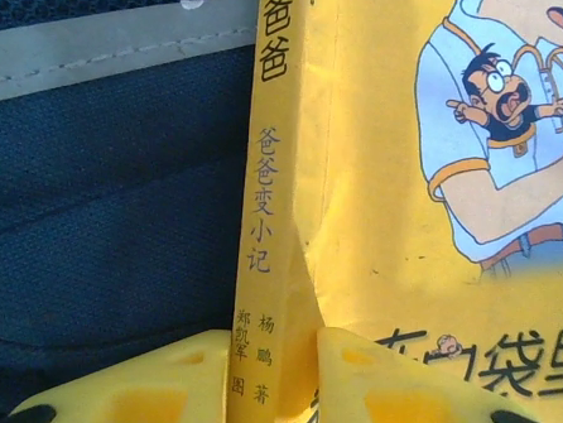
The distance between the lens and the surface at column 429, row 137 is 0.10 m.
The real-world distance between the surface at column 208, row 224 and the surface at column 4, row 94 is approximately 0.04 m.
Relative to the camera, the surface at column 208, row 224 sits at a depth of 0.10 m.
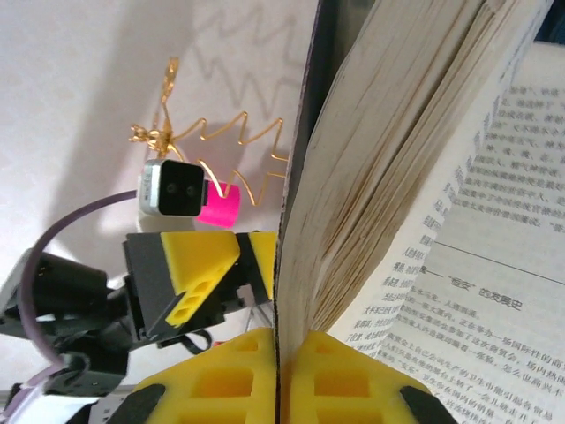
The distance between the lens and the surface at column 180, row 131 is 0.68 m.
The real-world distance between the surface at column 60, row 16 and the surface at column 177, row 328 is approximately 0.60 m.
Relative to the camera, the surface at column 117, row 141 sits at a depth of 0.63 m.
